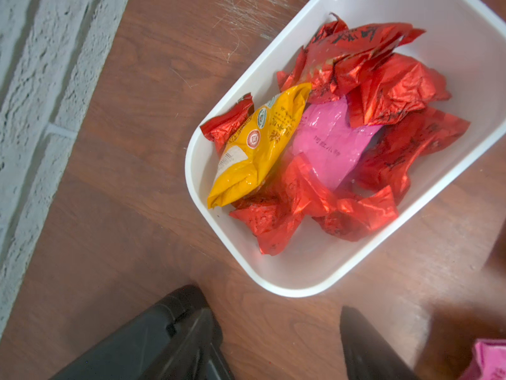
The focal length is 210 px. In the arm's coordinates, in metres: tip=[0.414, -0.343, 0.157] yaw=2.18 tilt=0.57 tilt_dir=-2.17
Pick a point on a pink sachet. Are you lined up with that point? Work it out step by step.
Pink sachet: pixel (330, 144)
Going straight down, the gripper lands at: (306, 252)
Offset right in the image ≈ 0.027 m
Offset up in the image ≈ 0.098 m
Image right, in the arm's axes = (cos(yaw), sin(yaw)) = (cos(2.18), sin(2.18)) = (-0.572, 0.820)
Image up, in the arm's axes = (-sin(yaw), cos(yaw)) = (-0.820, -0.572)
Move = offset right × image right + offset up × image up = 0.027 × (-0.572, 0.820) + 0.098 × (-0.820, -0.572) = (-0.096, -0.034) m
New position = tip + move = (0.414, -0.343) + (-0.096, -0.034) = (0.318, -0.377) m
Length of the move = √((-0.096)² + (-0.034)²) = 0.102 m
Lined up (within 0.02 m)? 0.102 ≥ 0.02, so no
